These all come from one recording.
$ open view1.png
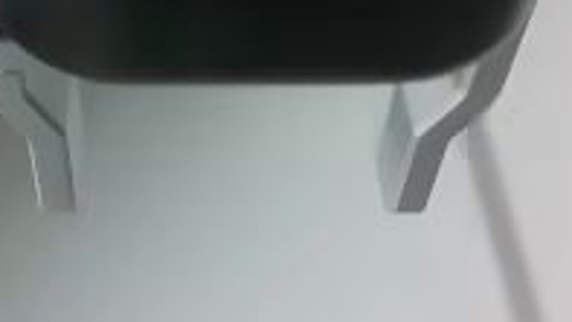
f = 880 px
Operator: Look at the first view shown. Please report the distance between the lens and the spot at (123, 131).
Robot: 1.57 m
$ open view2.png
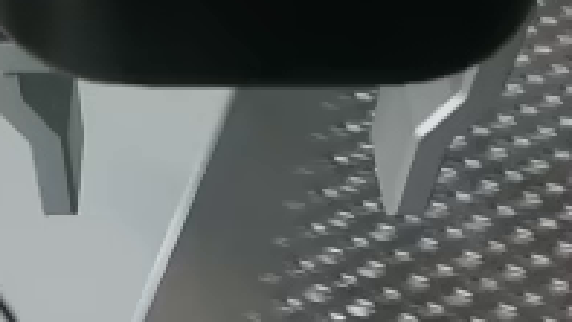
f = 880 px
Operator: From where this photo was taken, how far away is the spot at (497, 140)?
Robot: 0.46 m
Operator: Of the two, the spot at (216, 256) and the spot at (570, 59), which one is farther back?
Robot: the spot at (570, 59)
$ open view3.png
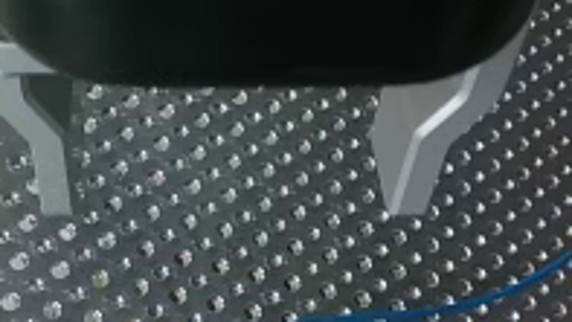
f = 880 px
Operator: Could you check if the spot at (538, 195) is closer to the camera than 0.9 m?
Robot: yes
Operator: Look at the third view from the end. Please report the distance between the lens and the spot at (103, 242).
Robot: 1.40 m
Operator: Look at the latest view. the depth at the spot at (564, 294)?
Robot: 0.53 m
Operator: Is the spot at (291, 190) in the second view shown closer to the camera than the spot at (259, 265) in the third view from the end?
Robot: yes
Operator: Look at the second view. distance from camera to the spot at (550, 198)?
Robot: 0.45 m
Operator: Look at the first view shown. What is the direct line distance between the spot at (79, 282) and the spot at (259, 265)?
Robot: 0.30 m
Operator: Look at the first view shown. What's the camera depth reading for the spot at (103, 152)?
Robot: 1.55 m
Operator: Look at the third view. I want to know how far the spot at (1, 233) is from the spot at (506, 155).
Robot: 0.31 m
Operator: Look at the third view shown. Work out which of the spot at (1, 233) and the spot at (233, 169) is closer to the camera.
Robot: the spot at (1, 233)
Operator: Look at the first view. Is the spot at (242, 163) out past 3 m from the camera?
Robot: no
